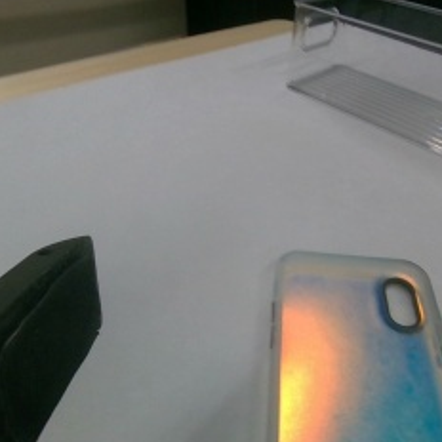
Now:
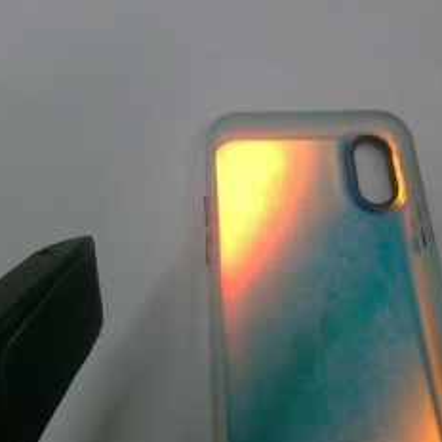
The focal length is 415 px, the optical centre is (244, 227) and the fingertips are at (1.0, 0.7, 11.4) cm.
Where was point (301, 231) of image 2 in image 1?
[344, 338]
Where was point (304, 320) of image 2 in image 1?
[345, 402]
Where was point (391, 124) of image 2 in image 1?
[413, 270]
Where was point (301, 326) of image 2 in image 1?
[342, 407]
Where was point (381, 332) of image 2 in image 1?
[410, 422]
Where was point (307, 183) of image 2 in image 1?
[350, 306]
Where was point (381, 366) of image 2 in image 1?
out of view
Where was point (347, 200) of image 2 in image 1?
[381, 321]
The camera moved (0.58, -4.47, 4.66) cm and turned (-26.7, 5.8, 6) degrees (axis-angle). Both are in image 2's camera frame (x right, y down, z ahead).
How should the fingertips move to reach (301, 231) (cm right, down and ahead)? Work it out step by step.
In image 1: (344, 338)
Lens distortion: small
Without the rotation = (344, 338) rotated by (26.7, -5.8, -6) degrees = (300, 132)
Disparity in y = 132 - 231 = -99 px
Pixels from centre = 132 - 227 = -95 px
Depth = (focal length * move down - pixels from centre * move ahead) / disparity = (415 * (-4.47) - (-95) * 4.66) / (-99) = (-1855.05 - (-442.7)) / (-99) = -1412.35 / (-99) = 14.3 cm
Right of the camera = (x - centre x) * depth / focal length = (301 - 244) * 14.3 / 415 = 2.0 cm
Down from the camera = (y - centre y) * depth / focal length = (231 - 227) * 14.3 / 415 = 0.1 cm
From the fingertips = (right, down, depth) - fingertips = (2.0, 0.1, 14.3) - (1.0, 0.7, 11.4) = (1.0, -0.6, 2.9) cm
If I closed now, would that point be between the fingertips? no
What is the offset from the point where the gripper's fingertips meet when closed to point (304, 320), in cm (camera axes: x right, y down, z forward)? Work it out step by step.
In image 1: (345, 402)
Lens distortion: small
Without the rotation = (345, 402) rotated by (26.7, -5.8, -6) degrees = (302, 190)
Disparity in y = 190 - 320 = -130 px
Pixels from centre = 190 - 227 = -37 px
Depth = (focal length * move down - pixels from centre * move ahead) / disparity = (415 * (-4.47) - (-37) * 4.66) / (-130) = (-1855.05 - (-172.42)) / (-130) = -1682.63 / (-130) = 12.9 cm
Right of the camera = (x - centre x) * depth / focal length = (304 - 244) * 12.9 / 415 = 1.9 cm
Down from the camera = (y - centre y) * depth / focal length = (320 - 227) * 12.9 / 415 = 2.9 cm
From the fingertips = (right, down, depth) - fingertips = (1.9, 2.9, 12.9) - (1.0, 0.7, 11.4) = (0.9, 2.2, 1.5) cm
If I closed now, would that point be between the fingertips? no
